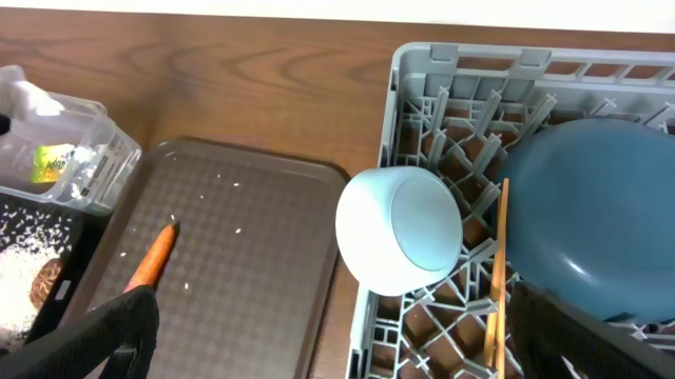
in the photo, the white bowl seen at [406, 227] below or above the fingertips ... above
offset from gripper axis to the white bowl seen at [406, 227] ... right by 0.06 metres / down by 0.07 metres
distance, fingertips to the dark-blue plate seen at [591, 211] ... 0.30 metres
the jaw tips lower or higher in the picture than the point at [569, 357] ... higher
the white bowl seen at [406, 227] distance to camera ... 0.27 metres
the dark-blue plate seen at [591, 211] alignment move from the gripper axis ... right by 0.22 metres / down by 0.07 metres
